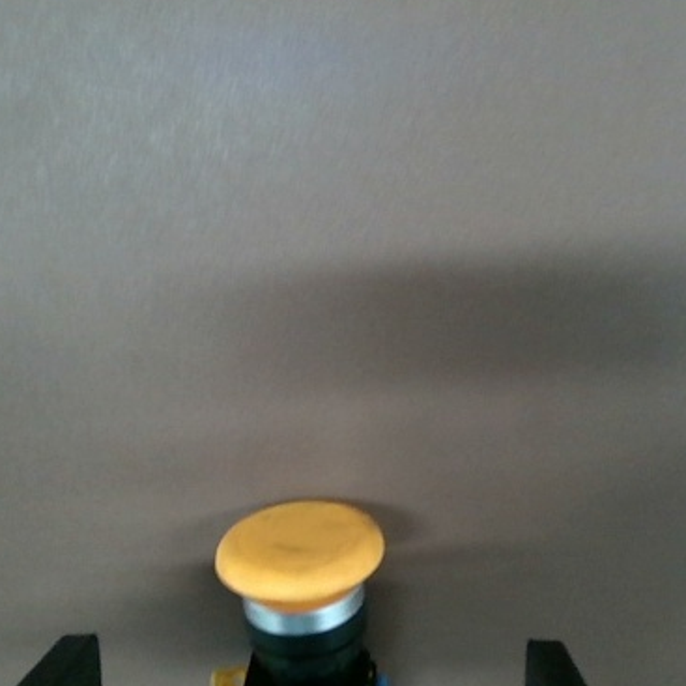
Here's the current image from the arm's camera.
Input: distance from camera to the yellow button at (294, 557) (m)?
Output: Roughly 0.162 meters.
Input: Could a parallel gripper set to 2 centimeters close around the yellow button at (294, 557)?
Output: No.
